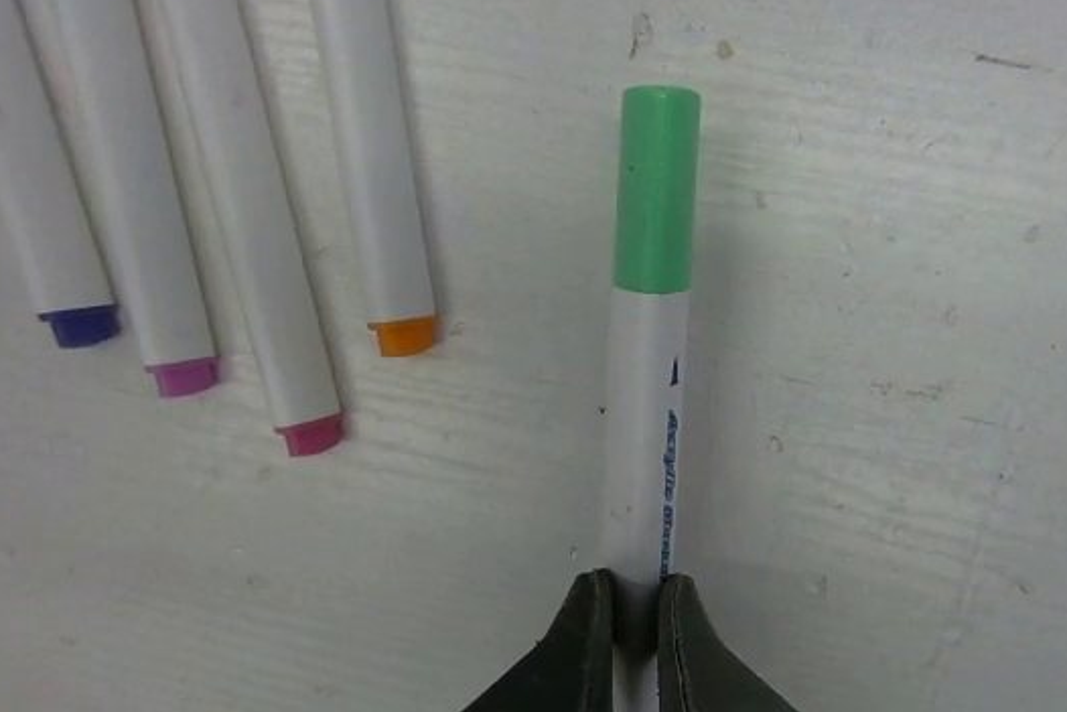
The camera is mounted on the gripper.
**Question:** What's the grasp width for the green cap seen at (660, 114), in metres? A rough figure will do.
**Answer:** 0.01 metres.

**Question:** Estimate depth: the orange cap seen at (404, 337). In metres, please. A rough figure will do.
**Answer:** 0.15 metres.

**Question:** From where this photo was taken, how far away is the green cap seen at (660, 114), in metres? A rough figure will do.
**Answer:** 0.11 metres.

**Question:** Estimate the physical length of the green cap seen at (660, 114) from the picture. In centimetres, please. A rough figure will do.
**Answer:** 3 centimetres.

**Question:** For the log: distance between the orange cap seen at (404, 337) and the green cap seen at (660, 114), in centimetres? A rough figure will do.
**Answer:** 6 centimetres.

